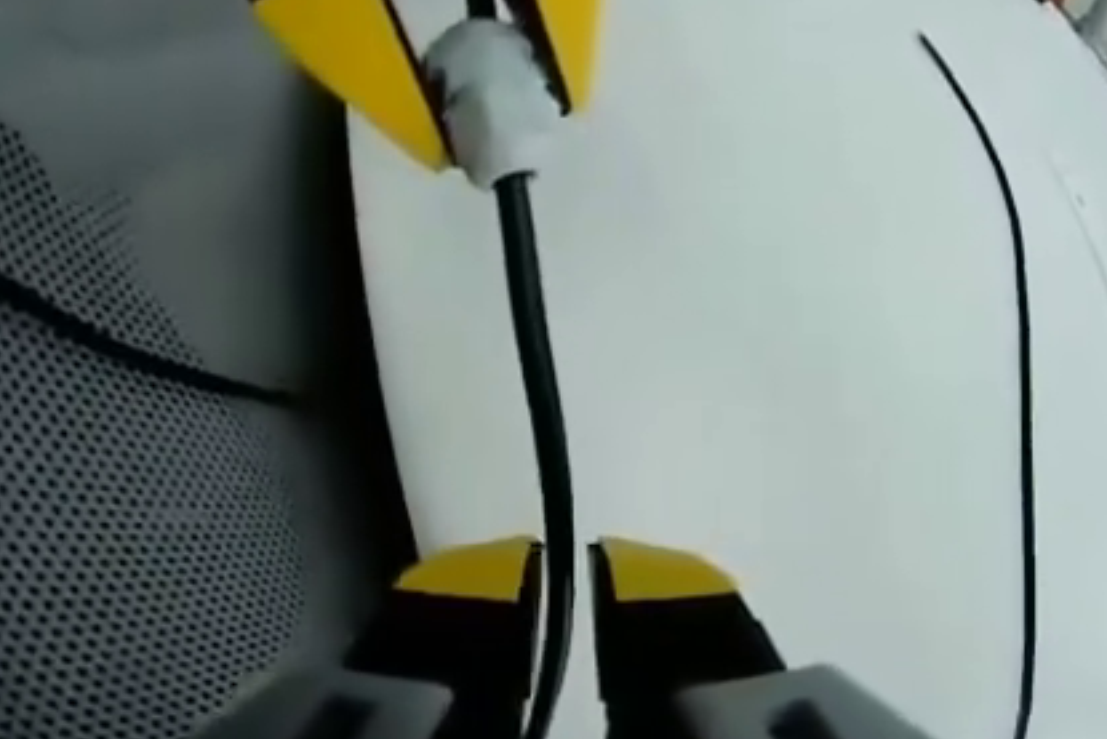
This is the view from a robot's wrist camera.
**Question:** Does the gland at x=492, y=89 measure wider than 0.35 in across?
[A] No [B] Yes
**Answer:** [B]

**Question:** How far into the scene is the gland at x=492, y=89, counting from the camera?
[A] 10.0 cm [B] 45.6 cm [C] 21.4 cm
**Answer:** [A]

